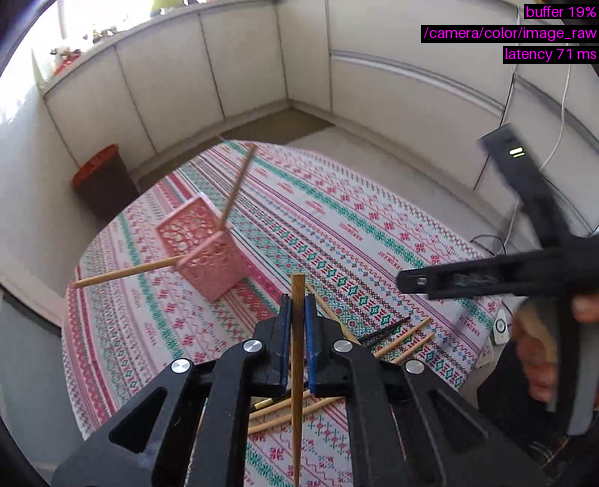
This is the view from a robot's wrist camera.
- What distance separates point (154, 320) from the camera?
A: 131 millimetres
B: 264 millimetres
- B
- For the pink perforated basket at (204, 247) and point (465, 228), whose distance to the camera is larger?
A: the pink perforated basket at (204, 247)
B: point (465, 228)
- B
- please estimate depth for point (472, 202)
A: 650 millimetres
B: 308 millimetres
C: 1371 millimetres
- A
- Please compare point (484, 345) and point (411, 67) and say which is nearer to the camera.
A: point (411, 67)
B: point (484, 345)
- B
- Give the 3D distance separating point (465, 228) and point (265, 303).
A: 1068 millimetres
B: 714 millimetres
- B
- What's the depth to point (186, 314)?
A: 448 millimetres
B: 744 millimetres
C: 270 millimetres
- C
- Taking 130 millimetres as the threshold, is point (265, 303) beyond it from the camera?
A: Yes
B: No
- A
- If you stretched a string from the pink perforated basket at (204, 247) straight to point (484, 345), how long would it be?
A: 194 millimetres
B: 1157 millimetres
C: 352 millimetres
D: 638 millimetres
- C
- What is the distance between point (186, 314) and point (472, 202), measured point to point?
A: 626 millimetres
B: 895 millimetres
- B
